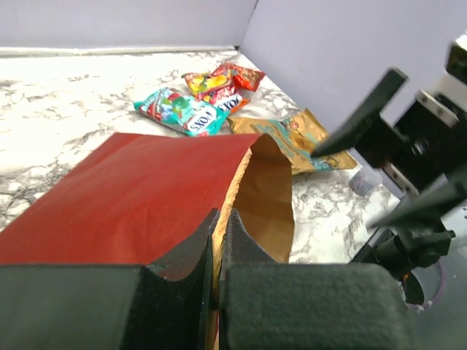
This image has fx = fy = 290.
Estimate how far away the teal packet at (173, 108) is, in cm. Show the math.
True size ≈ 16.2 cm
Edges: (147, 97), (219, 128)
Apparent size = √((219 − 147)² + (128 − 97)²) = 78 px
Depth = focal length × true size / apparent size = 290 × 16.2 / 78 = 60.2 cm
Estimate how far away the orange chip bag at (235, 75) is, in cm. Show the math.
True size ≈ 12.8 cm
Edges: (214, 70), (259, 82)
Apparent size = √((259 − 214)² + (82 − 70)²) = 47 px
Depth = focal length × true size / apparent size = 290 × 12.8 / 47 = 79.0 cm
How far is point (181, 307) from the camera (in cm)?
4.9
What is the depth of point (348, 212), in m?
0.656
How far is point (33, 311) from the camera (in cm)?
3.0
